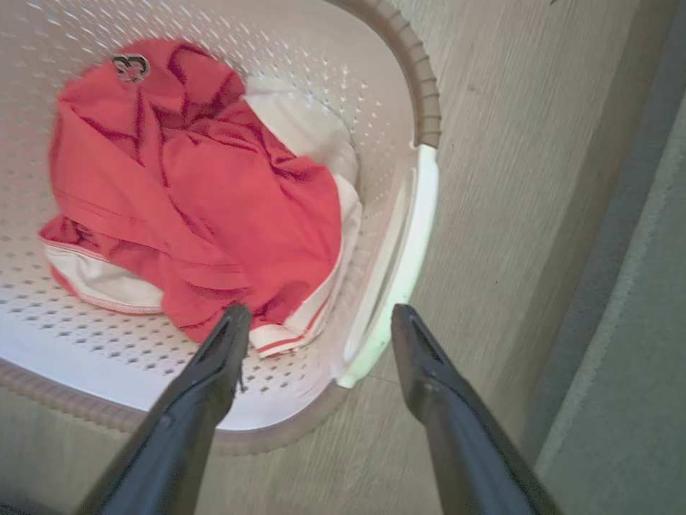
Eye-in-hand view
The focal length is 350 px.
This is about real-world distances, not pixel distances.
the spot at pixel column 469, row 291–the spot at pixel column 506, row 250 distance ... 0.050 metres
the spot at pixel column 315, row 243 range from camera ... 0.254 metres
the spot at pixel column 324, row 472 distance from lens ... 0.322 metres
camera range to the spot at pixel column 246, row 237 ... 0.252 metres
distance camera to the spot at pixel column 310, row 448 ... 0.323 metres
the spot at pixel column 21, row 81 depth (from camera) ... 0.228 metres
